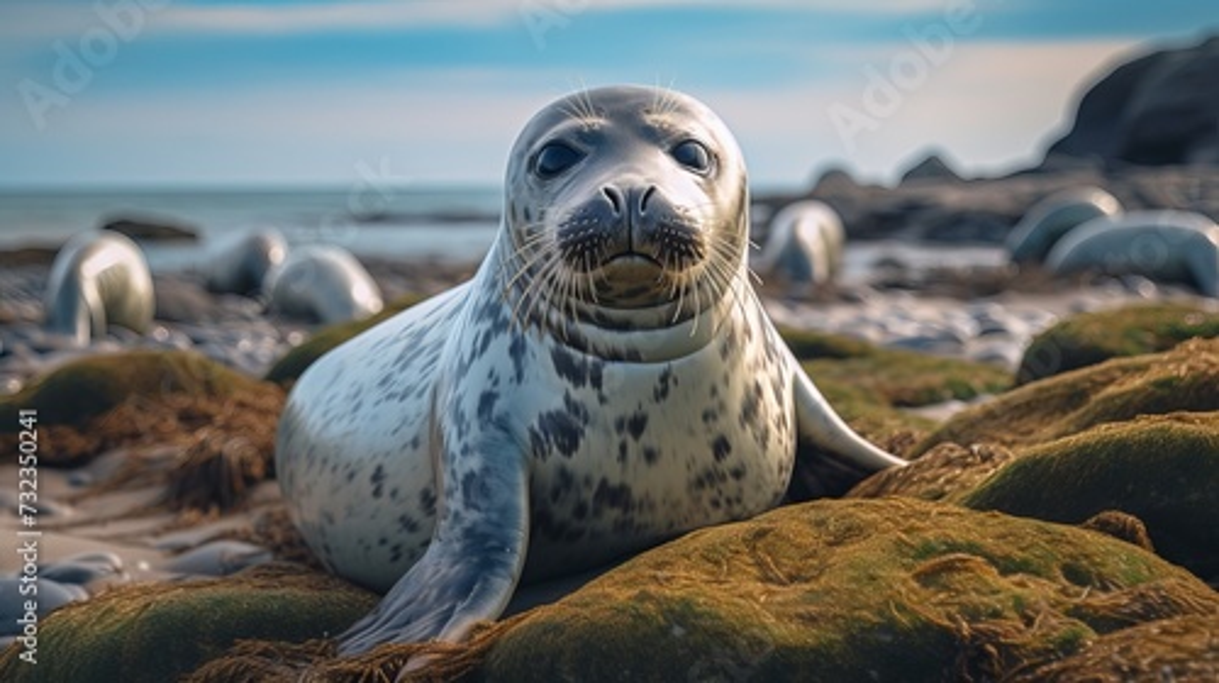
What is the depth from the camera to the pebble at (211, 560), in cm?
469.1
